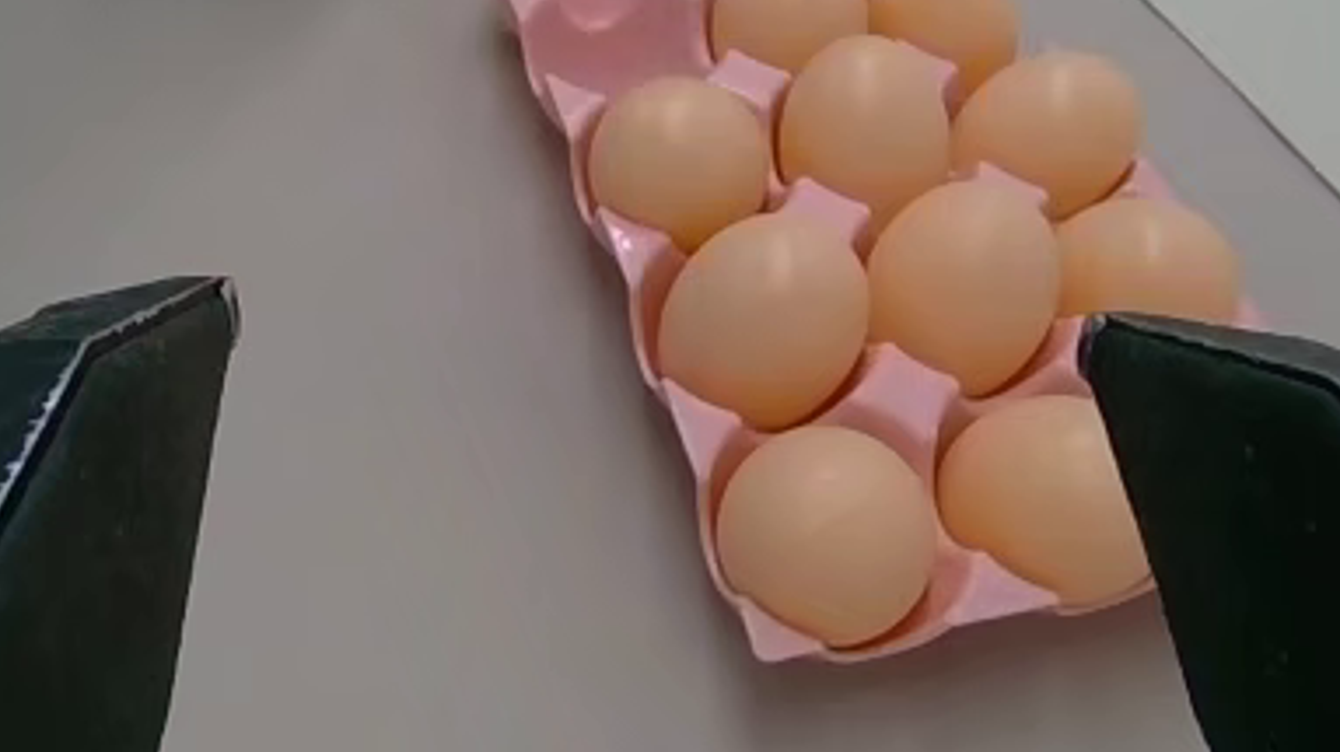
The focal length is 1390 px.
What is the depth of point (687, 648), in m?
0.262
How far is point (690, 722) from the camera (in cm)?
25.1
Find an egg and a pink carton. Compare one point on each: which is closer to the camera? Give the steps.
Egg: pixel (823, 526), depth ≈ 23.9 cm
Pink carton: pixel (607, 19), depth ≈ 37.1 cm
Depths: 23.9 < 37.1
Answer: egg
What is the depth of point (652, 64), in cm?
35.9
